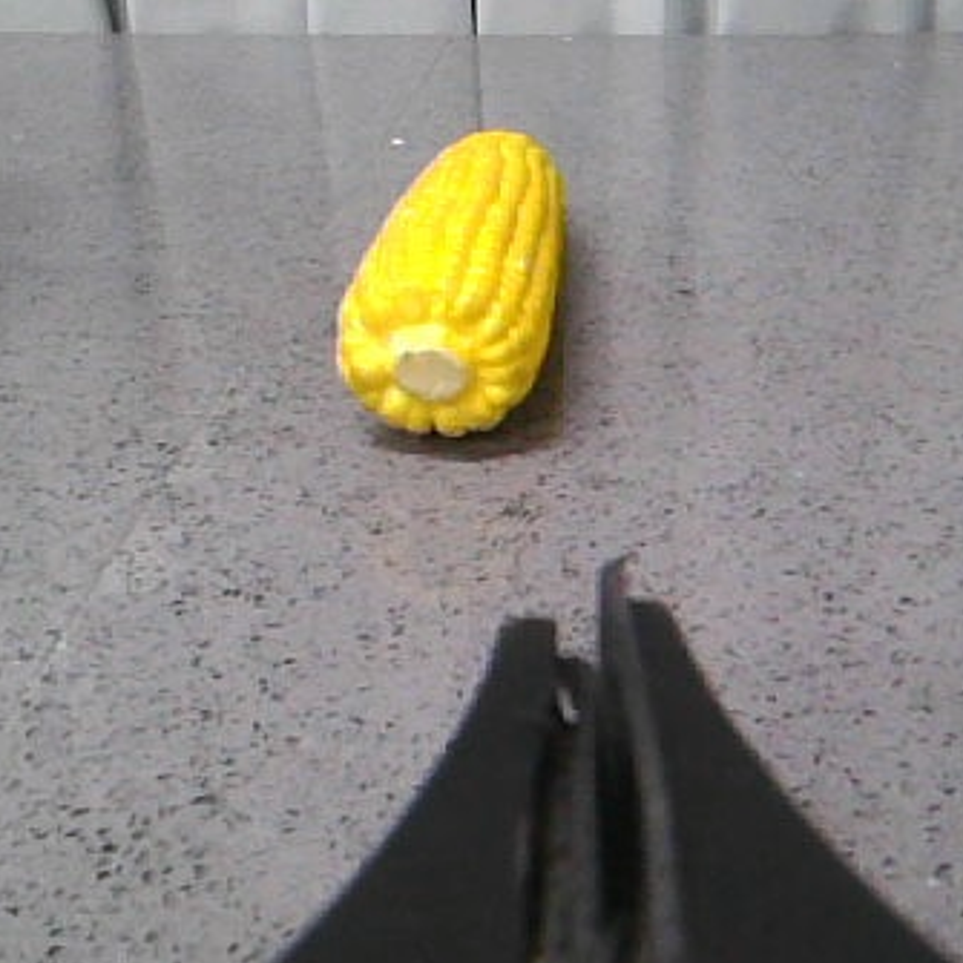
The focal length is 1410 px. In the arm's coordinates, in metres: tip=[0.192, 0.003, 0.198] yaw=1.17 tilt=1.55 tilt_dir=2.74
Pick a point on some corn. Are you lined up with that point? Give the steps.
Corn: at (452, 280)
Going straight down, the gripper lands: below the image
Gap right in the image ≈ -0.032 m
Gap up in the image ≈ 0.214 m
Image right, in the arm's axes = (cos(yaw), sin(yaw)) = (cos(1.17), sin(1.17)) = (0.390, 0.921)
Image up, in the arm's axes = (-sin(yaw), cos(yaw)) = (-0.921, 0.390)
Move = gap right · image right + gap up · image up = -0.032 · (0.390, 0.921) + 0.214 · (-0.921, 0.390) = (-0.210, 0.054) m
Target = tip + move = (0.192, 0.003) + (-0.210, 0.054) = (-0.018, 0.057) m
Length of the move = √((-0.210)² + 0.054²) = 0.217 m
Lined up (within 0.02 m)? 0.217 ≥ 0.02, so no
